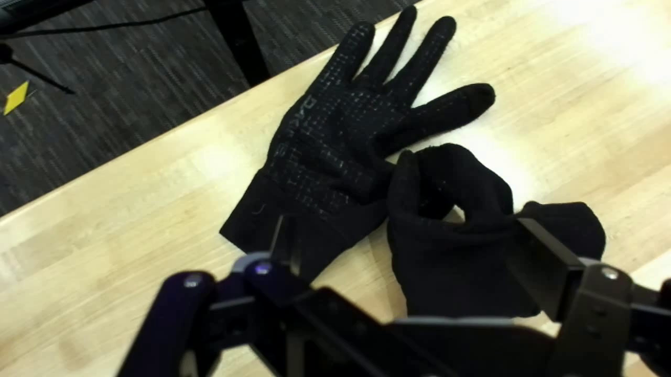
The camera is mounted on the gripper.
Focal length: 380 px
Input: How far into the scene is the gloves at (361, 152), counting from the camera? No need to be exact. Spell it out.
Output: twenty-six centimetres
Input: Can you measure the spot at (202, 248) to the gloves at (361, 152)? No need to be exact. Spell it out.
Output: fourteen centimetres
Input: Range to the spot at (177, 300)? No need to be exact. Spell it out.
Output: ten centimetres
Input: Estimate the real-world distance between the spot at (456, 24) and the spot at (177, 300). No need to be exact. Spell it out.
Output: thirty centimetres
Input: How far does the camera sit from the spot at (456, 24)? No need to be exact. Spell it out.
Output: thirty-one centimetres
